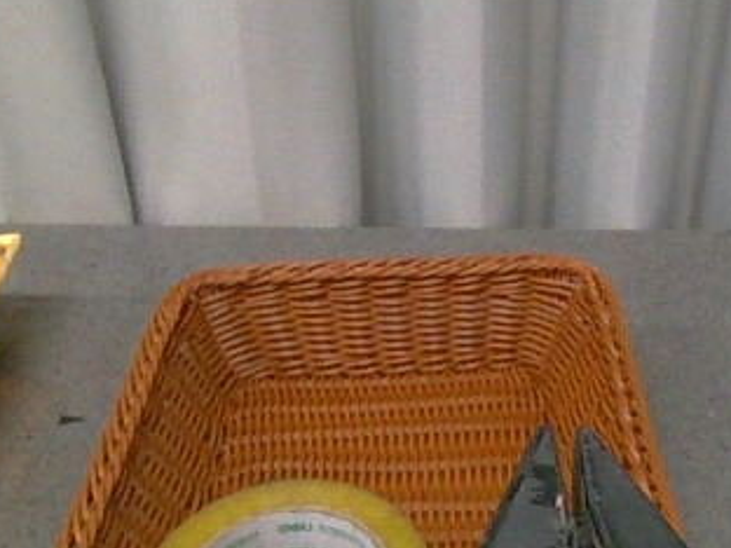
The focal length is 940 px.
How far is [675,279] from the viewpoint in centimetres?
62.3

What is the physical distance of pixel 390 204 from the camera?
0.713m

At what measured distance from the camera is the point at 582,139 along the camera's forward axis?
0.669 m

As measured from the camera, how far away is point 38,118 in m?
0.668

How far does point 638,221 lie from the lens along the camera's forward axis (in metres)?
0.681

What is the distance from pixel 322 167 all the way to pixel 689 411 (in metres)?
0.315

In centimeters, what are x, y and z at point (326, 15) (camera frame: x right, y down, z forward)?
(-2.5, -17.2, 62.1)

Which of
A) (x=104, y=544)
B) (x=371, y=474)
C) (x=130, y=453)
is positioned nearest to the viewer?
(x=104, y=544)

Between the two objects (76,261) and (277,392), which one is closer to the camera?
(277,392)

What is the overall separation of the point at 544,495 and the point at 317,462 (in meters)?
0.402

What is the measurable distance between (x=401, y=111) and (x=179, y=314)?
0.245 m

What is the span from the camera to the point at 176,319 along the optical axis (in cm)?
50.7

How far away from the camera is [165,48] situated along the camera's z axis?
25.30 inches

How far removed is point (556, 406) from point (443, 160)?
0.806 feet

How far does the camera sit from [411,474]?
0.467 metres

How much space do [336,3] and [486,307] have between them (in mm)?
237

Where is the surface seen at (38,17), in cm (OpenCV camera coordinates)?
(-21.0, -16.7, 62.2)

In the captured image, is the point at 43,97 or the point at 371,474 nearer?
the point at 371,474

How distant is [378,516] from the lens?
14.96 inches

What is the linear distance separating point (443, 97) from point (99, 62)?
24.1cm

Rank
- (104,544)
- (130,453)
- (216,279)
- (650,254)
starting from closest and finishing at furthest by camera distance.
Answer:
(104,544) → (130,453) → (216,279) → (650,254)

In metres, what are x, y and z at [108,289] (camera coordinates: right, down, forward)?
(-0.171, 0.010, 0.652)

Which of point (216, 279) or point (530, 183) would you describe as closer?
point (216, 279)
